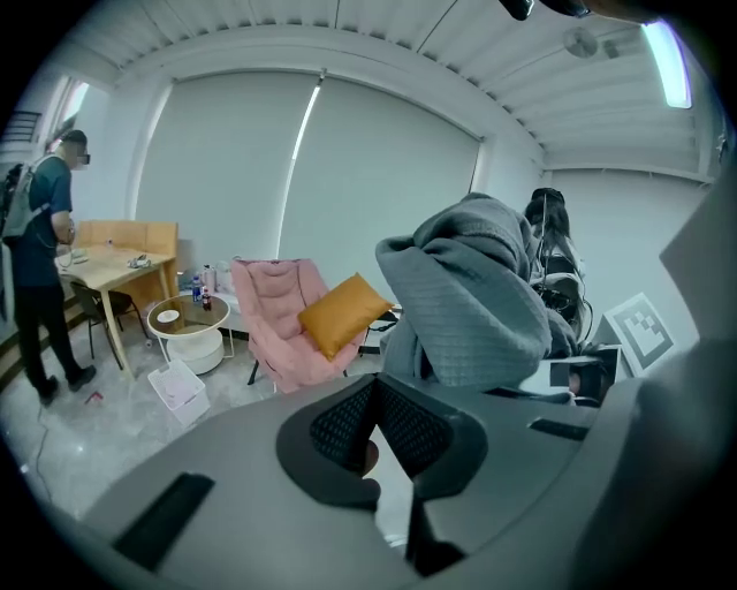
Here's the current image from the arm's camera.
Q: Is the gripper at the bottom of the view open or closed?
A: The two jaws appear to be touching at their tips, so the gripper looks closed.
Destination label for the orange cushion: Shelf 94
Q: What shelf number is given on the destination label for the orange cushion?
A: Shelf 94
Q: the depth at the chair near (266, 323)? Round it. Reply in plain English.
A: Measured from the camera, the chair near (266, 323) is 32 inches away.
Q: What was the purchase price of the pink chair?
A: The price of the pink chair cannot be determined from the photo.
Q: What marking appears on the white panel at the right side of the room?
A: A grey and white blocky square pattern
